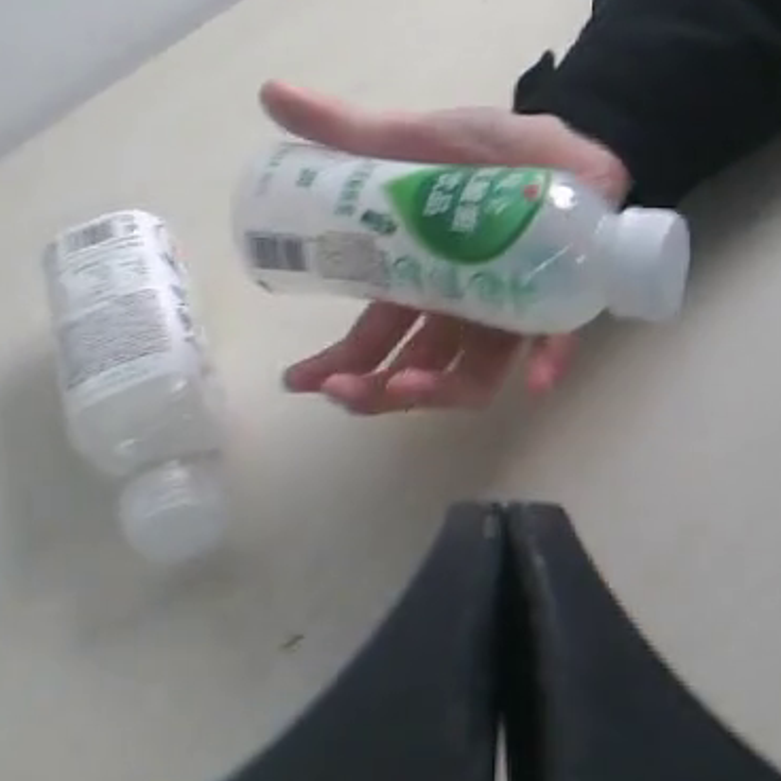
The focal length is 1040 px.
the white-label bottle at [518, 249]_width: 5.0 centimeters
